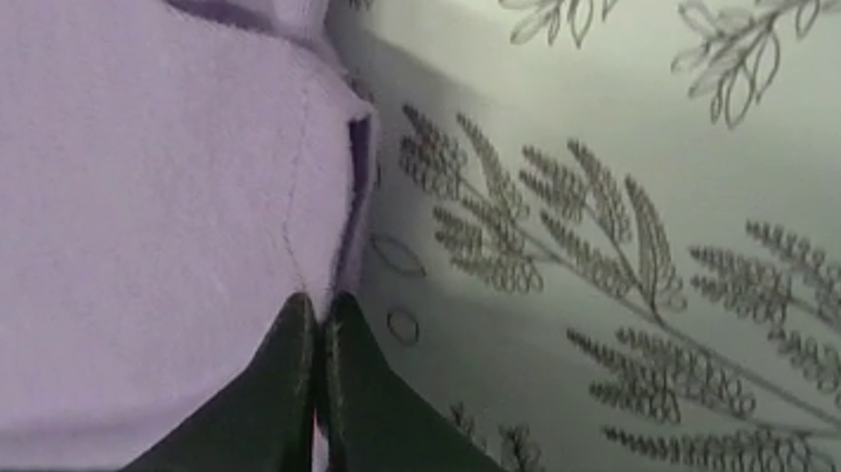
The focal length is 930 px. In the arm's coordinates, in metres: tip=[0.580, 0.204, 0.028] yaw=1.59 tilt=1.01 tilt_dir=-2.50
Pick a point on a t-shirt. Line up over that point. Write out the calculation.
T-shirt: at (76, 133)
Going straight down, the gripper lands at: (358, 302)
Offset right in the picture ≈ -0.073 m
Offset up in the picture ≈ 0.025 m
Picture right, in the arm's axes = (cos(yaw), sin(yaw)) = (cos(1.59), sin(1.59)) = (-0.019, 1.000)
Picture up, in the arm's axes = (-sin(yaw), cos(yaw)) = (-1.000, -0.019)
Move = offset right × picture right + offset up × picture up = -0.073 × (-0.019, 1.000) + 0.025 × (-1.000, -0.019) = (-0.024, -0.073) m
Target = tip + move = (0.580, 0.204) + (-0.024, -0.073) = (0.556, 0.131) m
Length of the move = √((-0.024)² + (-0.073)²) = 0.077 m
Already lined up (within 0.02 m)? 0.077 ≥ 0.02, so no
